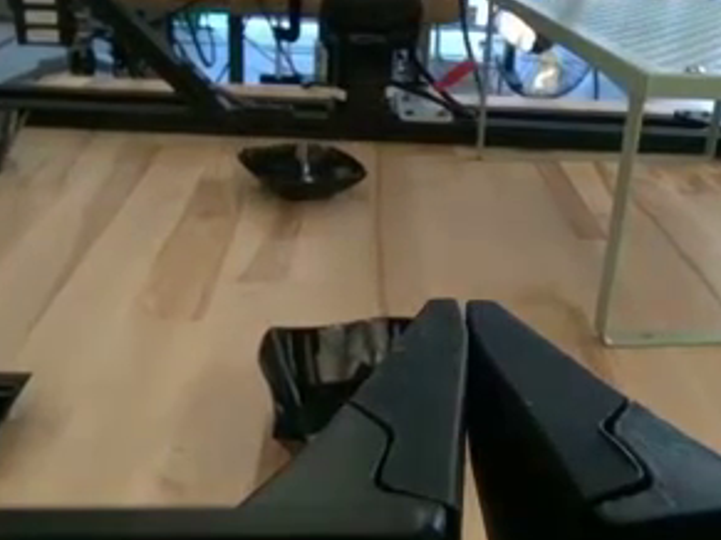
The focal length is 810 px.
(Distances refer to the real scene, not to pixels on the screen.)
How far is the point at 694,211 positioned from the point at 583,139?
0.158m

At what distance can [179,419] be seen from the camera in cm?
37.7

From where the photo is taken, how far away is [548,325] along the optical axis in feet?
1.509

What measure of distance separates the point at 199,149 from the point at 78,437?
15.39 inches

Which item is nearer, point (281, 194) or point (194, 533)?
point (194, 533)

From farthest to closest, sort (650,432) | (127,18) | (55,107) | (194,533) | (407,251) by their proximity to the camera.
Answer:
(55,107) → (127,18) → (407,251) → (650,432) → (194,533)

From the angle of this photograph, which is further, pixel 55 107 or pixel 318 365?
pixel 55 107

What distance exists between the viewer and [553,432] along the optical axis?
69mm

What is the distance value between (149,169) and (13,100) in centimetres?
20.1

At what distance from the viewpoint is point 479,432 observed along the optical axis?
91 millimetres

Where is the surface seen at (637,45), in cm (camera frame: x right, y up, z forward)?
(15.6, 12.6, 43.6)

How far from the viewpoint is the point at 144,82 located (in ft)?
2.642

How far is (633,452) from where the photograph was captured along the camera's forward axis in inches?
2.56

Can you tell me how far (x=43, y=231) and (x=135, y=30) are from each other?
0.239 metres

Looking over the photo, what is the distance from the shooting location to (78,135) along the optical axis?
73.2cm

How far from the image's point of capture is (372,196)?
0.628m

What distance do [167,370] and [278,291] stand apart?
9.8 cm

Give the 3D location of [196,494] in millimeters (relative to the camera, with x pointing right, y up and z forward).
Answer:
(-65, -89, 335)

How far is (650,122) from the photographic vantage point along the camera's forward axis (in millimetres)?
789

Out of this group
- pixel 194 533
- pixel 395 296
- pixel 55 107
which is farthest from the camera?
pixel 55 107

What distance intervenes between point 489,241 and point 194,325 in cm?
21.6

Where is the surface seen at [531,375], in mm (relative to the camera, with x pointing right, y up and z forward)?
(17, -10, 81)

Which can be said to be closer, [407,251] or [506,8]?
[407,251]
